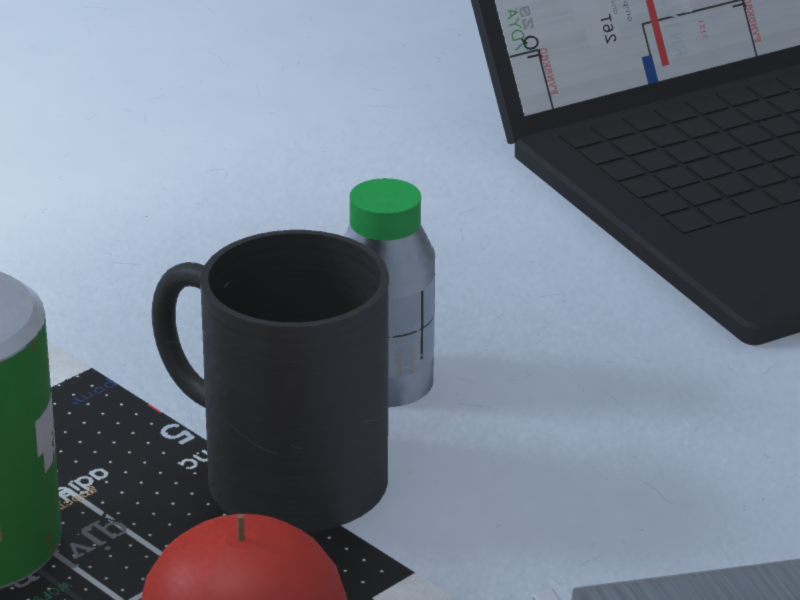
Is point column 378, row 325 in excess of 0.7 m from the lens? Return a boolean. -> True
How far back from the lens is the mug at column 288, row 378 (m)? -> 1.024 m.
Relative to the camera, is point column 432, row 320 nearer than point column 751, row 99? Return a boolean. -> True
Point column 679, row 225 — depth (m)? -> 1.249 m.
Camera-to-point column 747, row 291 range (m)? -> 1.201 m.
